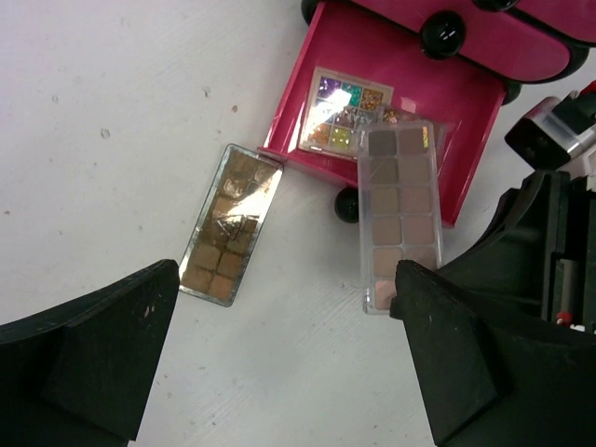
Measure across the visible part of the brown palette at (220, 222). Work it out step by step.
True span ≈ 5.1 cm
Opposite edges: (199, 214), (257, 236)
Apparent span = √((257 − 199)² + (236 − 214)²) = 62 px
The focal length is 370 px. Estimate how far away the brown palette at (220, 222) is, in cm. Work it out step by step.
Depth = focal length × true span / apparent span = 370 × 5.1 / 62 = 30.4 cm
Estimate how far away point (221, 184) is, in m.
0.301
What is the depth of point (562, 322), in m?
0.191
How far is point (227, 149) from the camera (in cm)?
30.1
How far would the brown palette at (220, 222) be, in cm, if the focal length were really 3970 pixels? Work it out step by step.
Depth = focal length × true span / apparent span = 3970 × 5.1 / 62 = 326.6 cm
